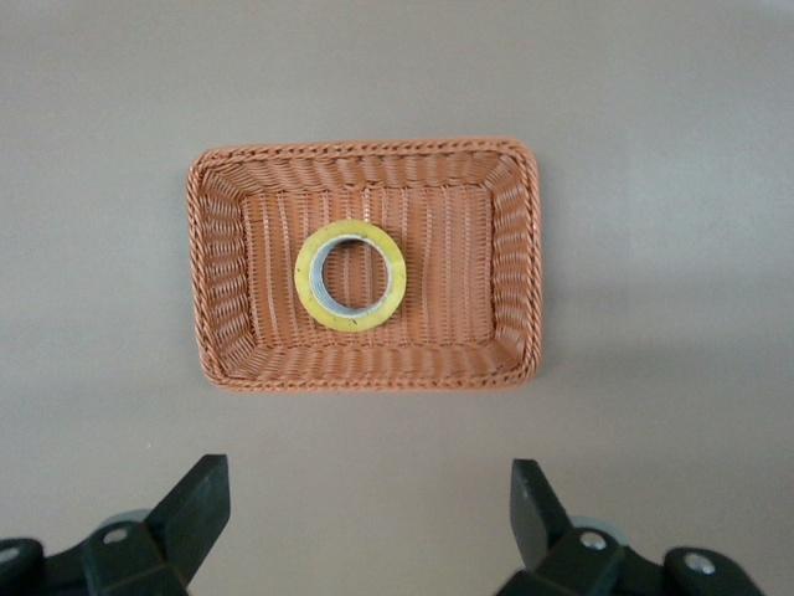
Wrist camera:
What's the overall length of the brown wicker basket? In cm, please. Roughly is fine.
approximately 34 cm
How wide must the gripper open to fit around the brown wicker basket? In cm, please. Roughly is fine.
approximately 24 cm
What's the yellow tape's width? In cm, please. Roughly is fine.
approximately 11 cm
